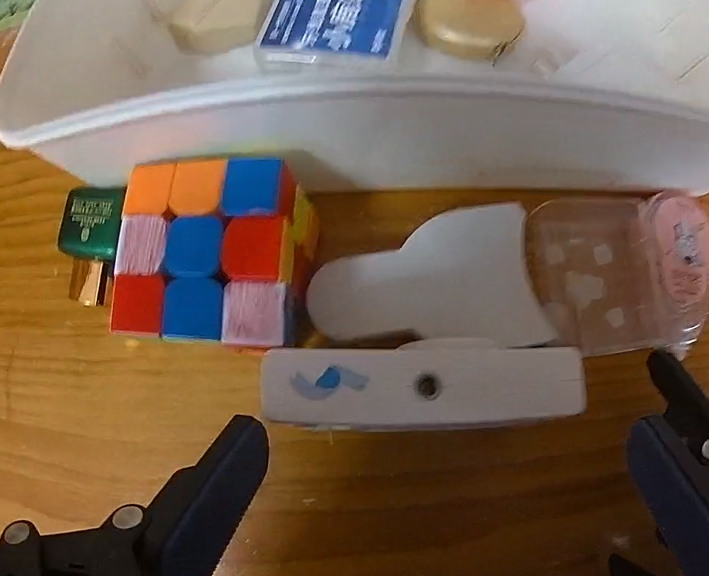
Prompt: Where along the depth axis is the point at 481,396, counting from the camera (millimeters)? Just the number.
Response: 113

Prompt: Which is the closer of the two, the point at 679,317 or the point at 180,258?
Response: point at 180,258

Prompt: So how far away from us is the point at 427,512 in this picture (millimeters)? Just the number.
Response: 160

